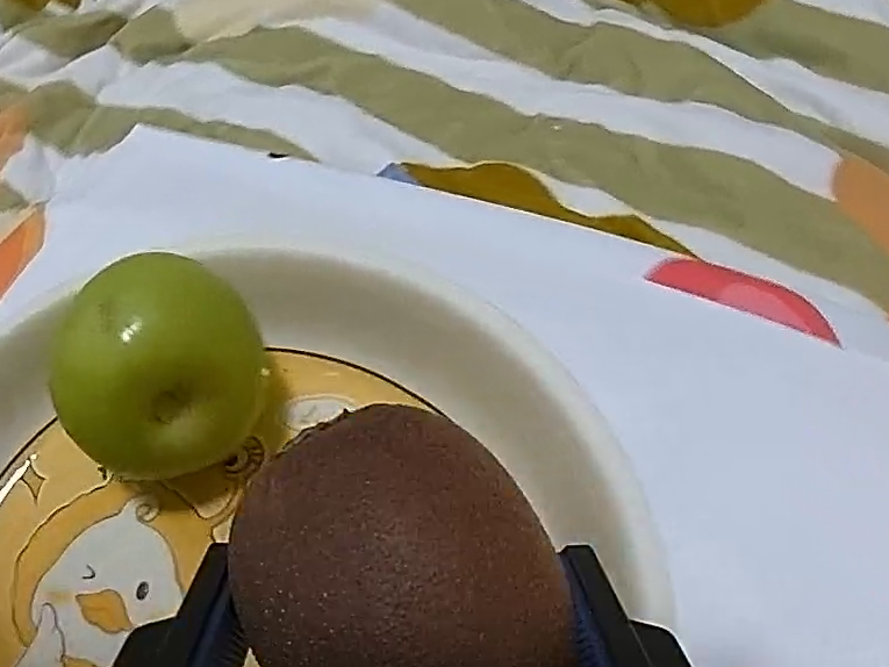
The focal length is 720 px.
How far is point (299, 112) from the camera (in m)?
0.540
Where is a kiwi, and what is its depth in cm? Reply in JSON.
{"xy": [395, 574], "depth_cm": 9.1}
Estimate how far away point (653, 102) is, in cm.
49.6
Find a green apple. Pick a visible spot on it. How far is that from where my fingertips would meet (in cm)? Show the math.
Where the fingertips would meet: at (400, 578), depth ≈ 12.9 cm
Green apple: at (157, 359), depth ≈ 14.4 cm
Ahead = object depth − fingertip depth = 14.4 − 12.9 = 1.5 cm
Right of the fingertips ≈ -5.1 cm
Down from the fingertips ≈ -4.1 cm
Straight-line distance = √(ahead² + right² + down²) = √(1.5² + (-5.1)² + (-4.1)²) = 6.7 cm
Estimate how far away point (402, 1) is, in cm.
56.7
